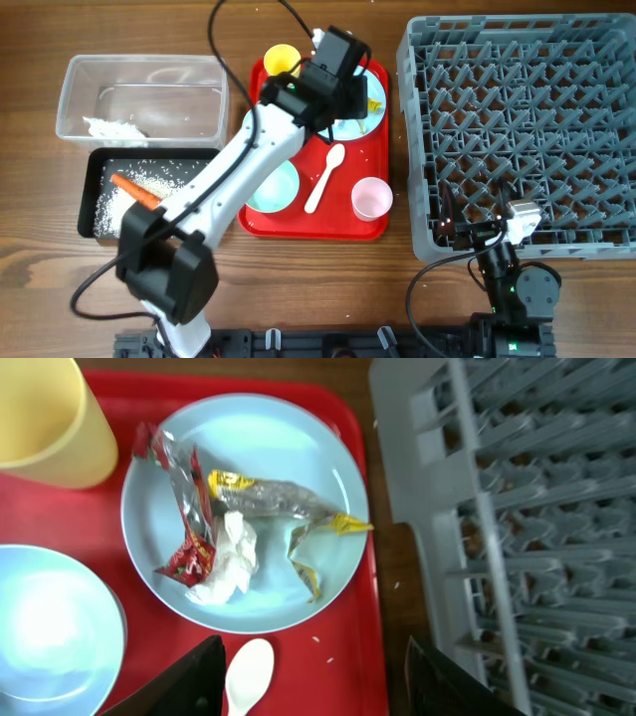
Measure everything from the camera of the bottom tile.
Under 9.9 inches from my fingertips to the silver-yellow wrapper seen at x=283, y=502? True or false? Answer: true
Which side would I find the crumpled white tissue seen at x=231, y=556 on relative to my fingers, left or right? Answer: Should be left.
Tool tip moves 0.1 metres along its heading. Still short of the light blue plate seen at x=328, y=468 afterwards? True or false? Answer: true
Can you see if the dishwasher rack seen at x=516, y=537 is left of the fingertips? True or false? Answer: false
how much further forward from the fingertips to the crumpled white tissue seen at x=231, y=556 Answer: 118 millimetres more.
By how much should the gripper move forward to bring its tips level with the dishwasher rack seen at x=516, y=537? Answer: 215 millimetres ahead.
